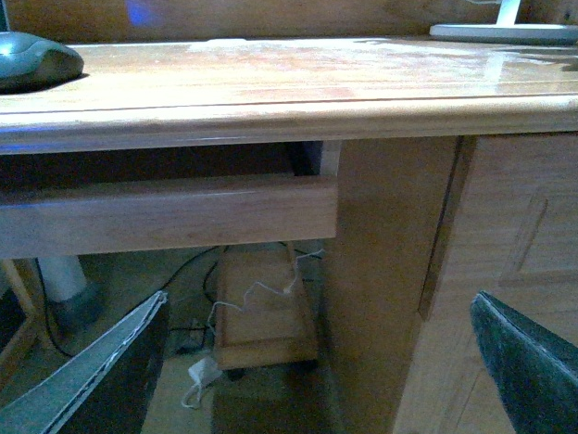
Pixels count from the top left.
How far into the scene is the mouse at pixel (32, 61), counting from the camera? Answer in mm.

273 mm

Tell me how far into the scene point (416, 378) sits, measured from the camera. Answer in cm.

44.2 cm

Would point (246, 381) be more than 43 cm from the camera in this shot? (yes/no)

Yes

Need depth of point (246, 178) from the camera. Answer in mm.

283 mm

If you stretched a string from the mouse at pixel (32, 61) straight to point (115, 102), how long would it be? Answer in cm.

9.0 cm

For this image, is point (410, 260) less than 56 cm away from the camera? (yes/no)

Yes

